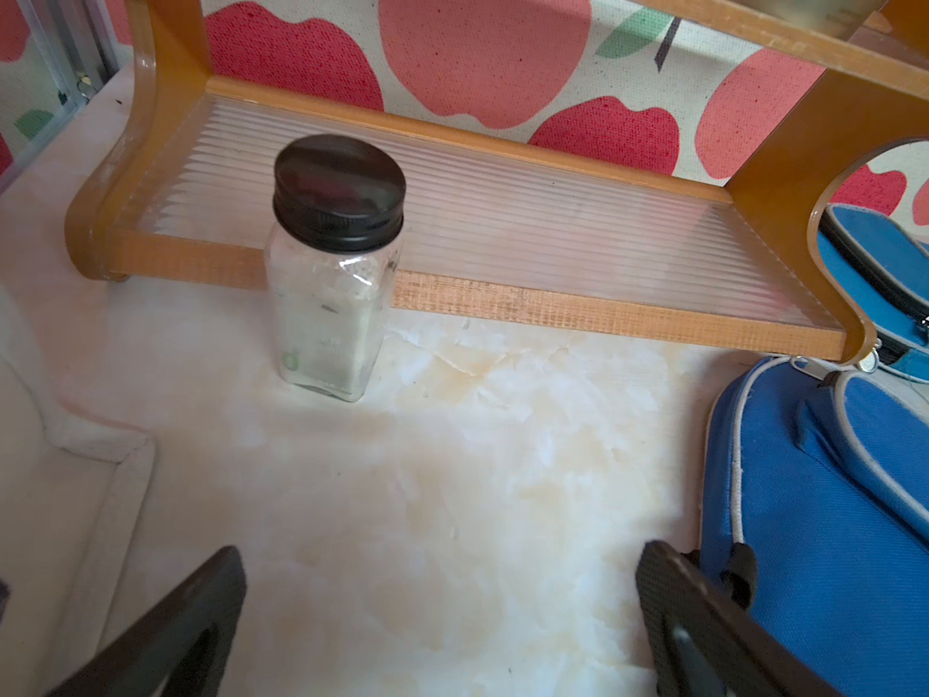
**8.7cm forward along the gripper axis — would that still leave it short of the case at (852, 513)? Write 1 for yes and 0 for no.**
0

**Which way is the case at (852, 513) from the fingertips, left or right, and how far? [cm] Answer in a sentence.**
The lateral move that lines the hand up with the case at (852, 513) is 19.1cm right.

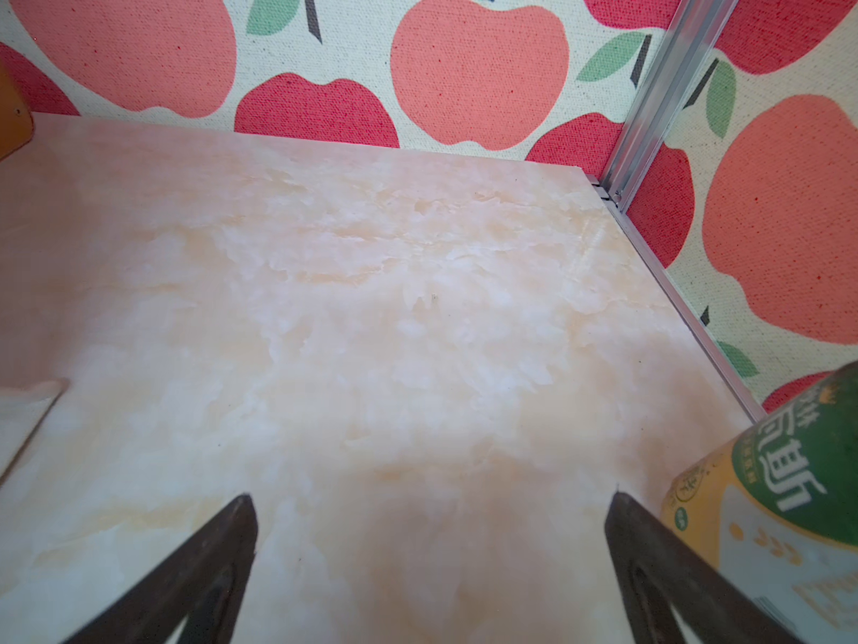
**Which way is the green can at (829, 502) from the fingertips, left or right, and how far? [cm] Answer in a sentence.**
The lateral move that lines the hand up with the green can at (829, 502) is 11.4cm right.

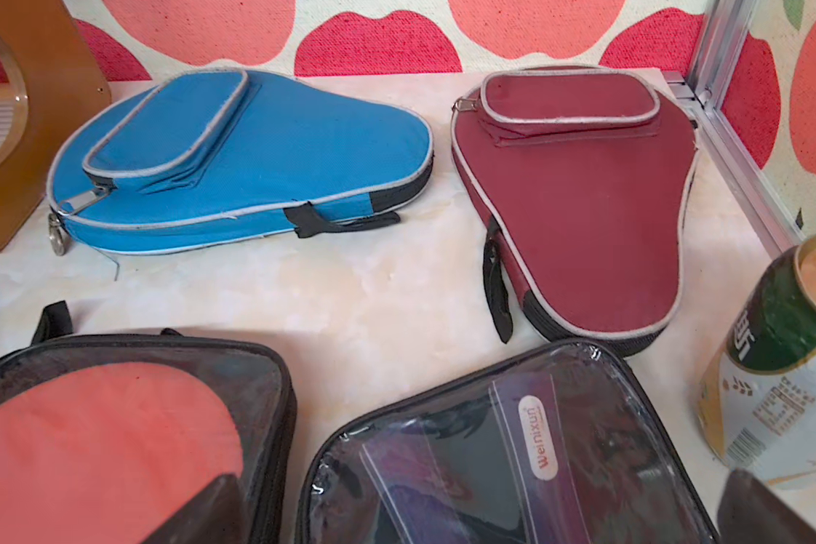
**Which way is the light-blue case at (236, 165) from the fingertips, left or right, and how far? [cm] Answer in a sentence.**
The lateral move that lines the hand up with the light-blue case at (236, 165) is 17.6cm left.

